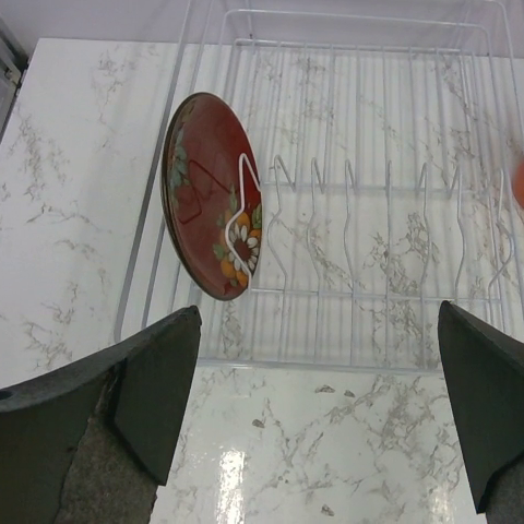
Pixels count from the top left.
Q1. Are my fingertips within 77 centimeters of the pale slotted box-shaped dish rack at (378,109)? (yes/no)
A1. Yes

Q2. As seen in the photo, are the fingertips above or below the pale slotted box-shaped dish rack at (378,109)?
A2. Below

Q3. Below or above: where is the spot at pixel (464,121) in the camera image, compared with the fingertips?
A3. Above

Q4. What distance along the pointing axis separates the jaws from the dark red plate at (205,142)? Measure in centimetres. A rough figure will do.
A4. Roughly 19 centimeters

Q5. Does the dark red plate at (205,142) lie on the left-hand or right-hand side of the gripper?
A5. Left

